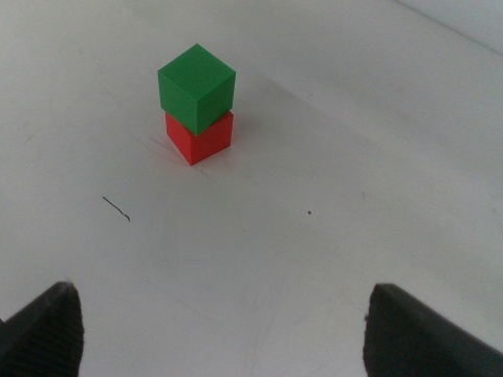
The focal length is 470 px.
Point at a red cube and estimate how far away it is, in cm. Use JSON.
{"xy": [202, 141], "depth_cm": 45.8}
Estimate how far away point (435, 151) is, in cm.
49.9
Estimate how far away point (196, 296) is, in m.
0.41
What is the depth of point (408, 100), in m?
0.54
